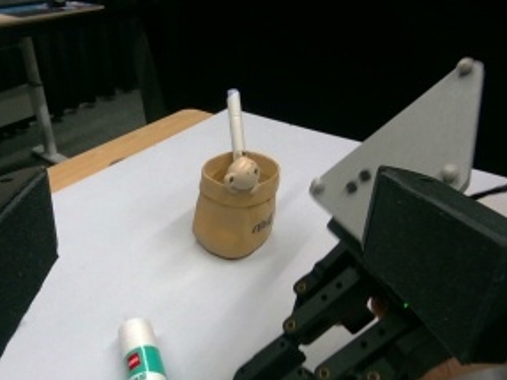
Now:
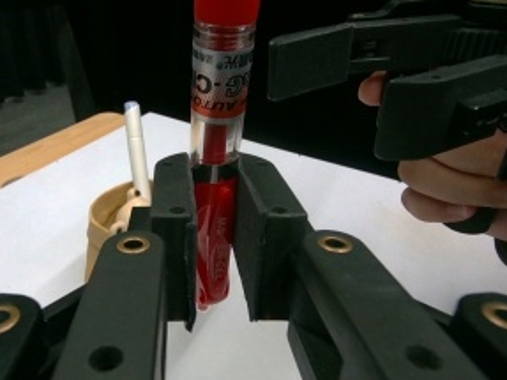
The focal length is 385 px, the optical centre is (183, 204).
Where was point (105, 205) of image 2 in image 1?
[211, 168]
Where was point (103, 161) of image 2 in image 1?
[192, 146]
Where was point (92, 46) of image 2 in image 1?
[165, 54]
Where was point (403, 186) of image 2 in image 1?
hidden
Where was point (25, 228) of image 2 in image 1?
[137, 193]
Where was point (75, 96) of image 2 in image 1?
[146, 99]
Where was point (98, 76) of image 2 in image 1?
[169, 82]
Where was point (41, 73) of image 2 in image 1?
[111, 81]
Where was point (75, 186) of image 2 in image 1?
[171, 164]
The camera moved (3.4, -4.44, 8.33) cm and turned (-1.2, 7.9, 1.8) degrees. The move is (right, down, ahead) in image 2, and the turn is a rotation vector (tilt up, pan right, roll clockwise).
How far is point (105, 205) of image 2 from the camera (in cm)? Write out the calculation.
Match in image 1: (211, 168)
Lens distortion: small
Corrected for the turn = (211, 168) rotated by (1.2, -7.9, -1.8) degrees = (157, 160)
Parallax in x = 157 − 105 = 52 px
Pixels from centre = 157 − 183 = -26 px
Depth = (focal length × move right − pixels from centre × move ahead) / parallax = (385 × 3.4 − (-26) × 8.33) / 52 = (1309 − (-216.58)) / 52 = 1525.58 / 52 = 29.3 cm
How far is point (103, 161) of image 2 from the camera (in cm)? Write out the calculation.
Match in image 1: (192, 146)
Lens distortion: small
Corrected for the turn = (192, 146) rotated by (1.2, -7.9, -1.8) degrees = (137, 138)
Parallax in x = 137 − 103 = 34 px
Pixels from centre = 137 − 183 = -46 px
Depth = (focal length × move right − pixels from centre × move ahead) / parallax = (385 × 3.4 − (-46) × 8.33) / 34 = (1309 − (-383.18)) / 34 = 1692.18 / 34 = 49.8 cm
